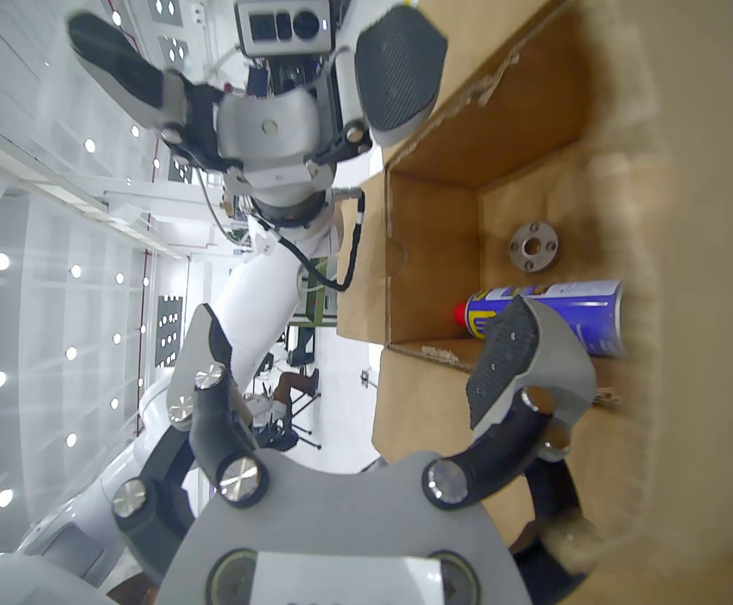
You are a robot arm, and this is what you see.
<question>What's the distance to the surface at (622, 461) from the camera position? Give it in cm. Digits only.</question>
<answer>11.2</answer>
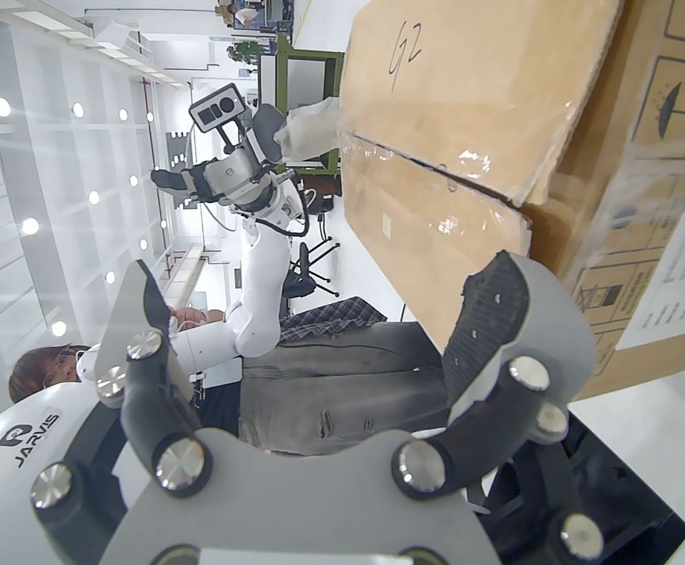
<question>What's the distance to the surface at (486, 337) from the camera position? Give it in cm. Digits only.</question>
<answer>8.3</answer>
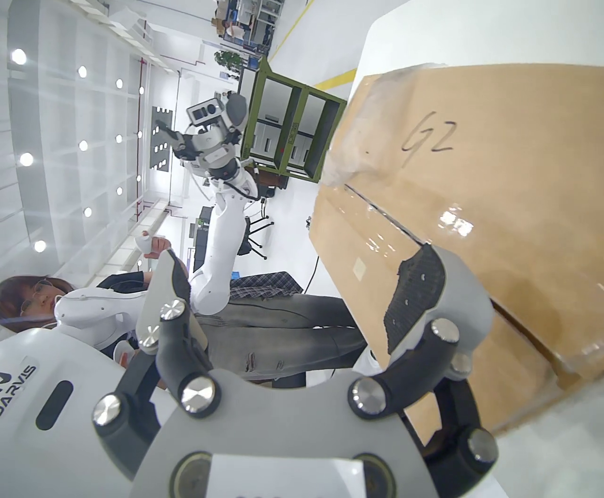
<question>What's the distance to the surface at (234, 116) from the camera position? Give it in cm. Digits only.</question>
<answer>36.5</answer>
